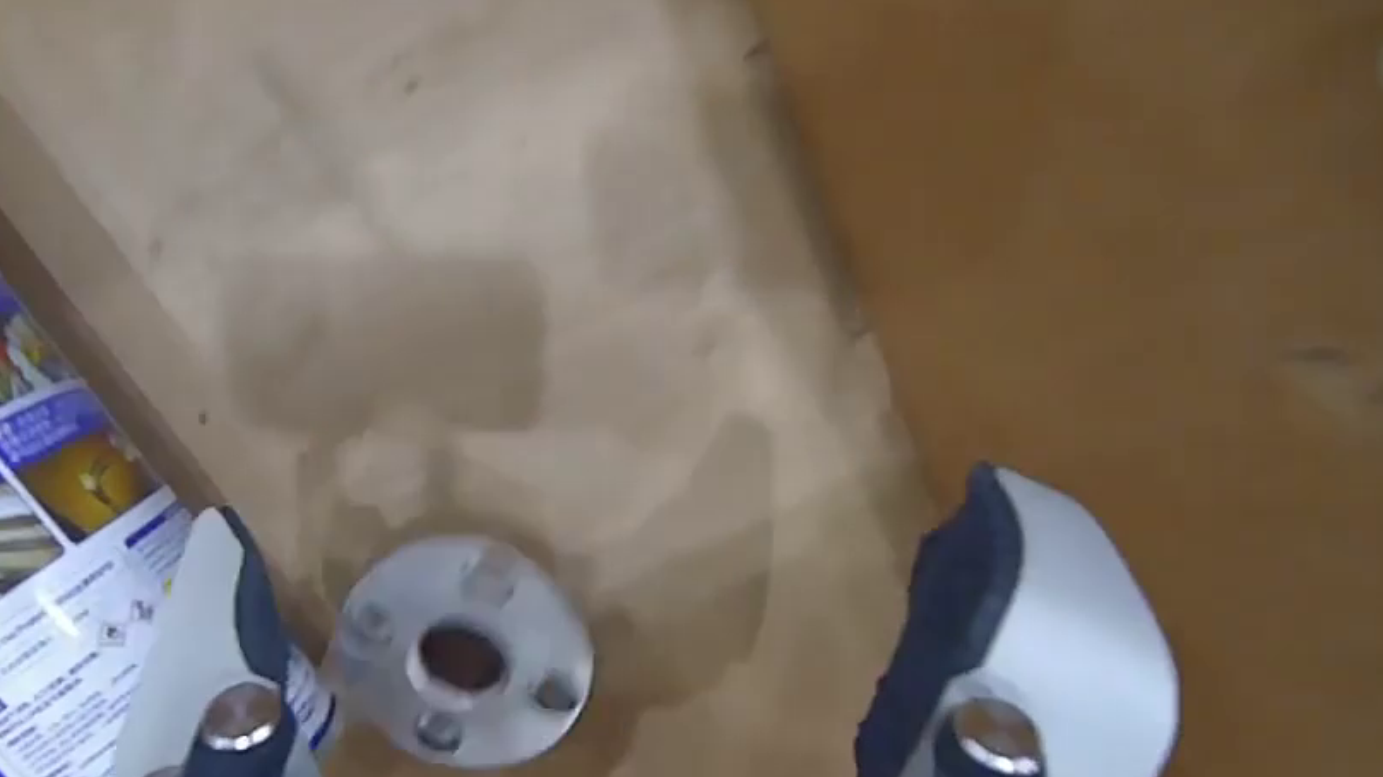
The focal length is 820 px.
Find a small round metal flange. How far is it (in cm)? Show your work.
Pixel: (466, 673)
Opposite edges: (361, 580), (569, 727)
Apparent size = sqrt((569 - 361)**2 + (727 - 580)**2) = 255 px
Real size ~ 5.6 cm
Distance = focal length * real size / apparent size = 820 * 5.6 / 255 = 18.0 cm
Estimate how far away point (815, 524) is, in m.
0.196
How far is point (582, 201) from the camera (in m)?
0.172
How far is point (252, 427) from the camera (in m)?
0.183
